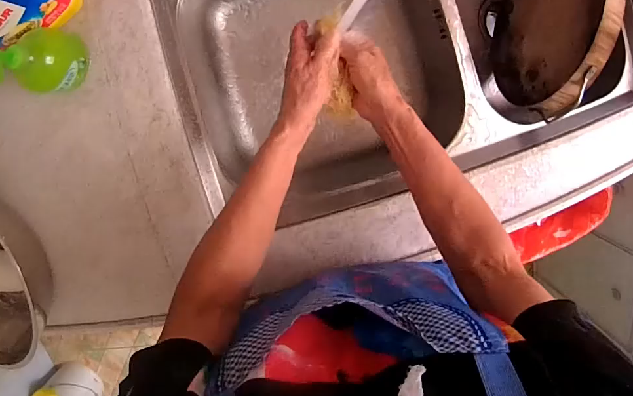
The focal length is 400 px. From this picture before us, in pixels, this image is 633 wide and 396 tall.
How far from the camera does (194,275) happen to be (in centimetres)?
36.8

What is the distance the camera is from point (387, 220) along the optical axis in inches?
20.66

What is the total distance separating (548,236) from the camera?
70.1 centimetres

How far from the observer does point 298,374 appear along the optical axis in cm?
25.8

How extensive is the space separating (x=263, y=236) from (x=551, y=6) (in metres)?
0.508

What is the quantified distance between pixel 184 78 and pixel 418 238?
0.380 m

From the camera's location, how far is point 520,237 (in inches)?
28.42

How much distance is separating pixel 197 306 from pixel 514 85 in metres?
0.540

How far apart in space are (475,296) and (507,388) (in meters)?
0.161

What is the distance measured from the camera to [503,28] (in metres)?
0.624

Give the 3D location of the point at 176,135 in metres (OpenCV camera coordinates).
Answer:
(-0.178, -0.076, 0.486)

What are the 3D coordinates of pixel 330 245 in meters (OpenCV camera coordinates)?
(0.019, 0.062, 0.529)

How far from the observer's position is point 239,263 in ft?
1.246

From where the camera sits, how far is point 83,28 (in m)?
0.444

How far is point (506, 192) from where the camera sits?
1.711ft

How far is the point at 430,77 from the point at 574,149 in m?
0.261

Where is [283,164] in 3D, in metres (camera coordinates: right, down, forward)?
(-0.032, -0.033, 0.399)
